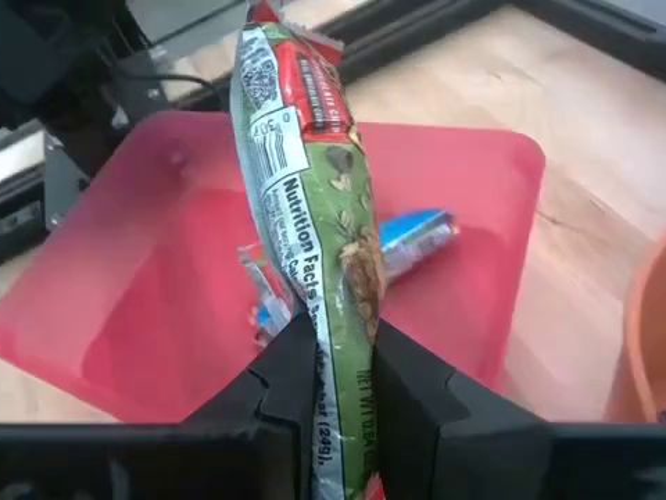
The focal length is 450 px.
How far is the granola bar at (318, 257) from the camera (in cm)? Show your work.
Physical size ≈ 2.3 cm
Edge pixels: (273, 267), (379, 245)
Apparent size = sqrt((379 - 273)^2 + (267 - 245)^2) = 108 px
Distance from the camera = focal length * physical size / apparent size = 450 * 2.3 / 108 = 9.6 cm
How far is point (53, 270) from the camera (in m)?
0.276
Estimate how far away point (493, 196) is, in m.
0.246
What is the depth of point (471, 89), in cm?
34.2
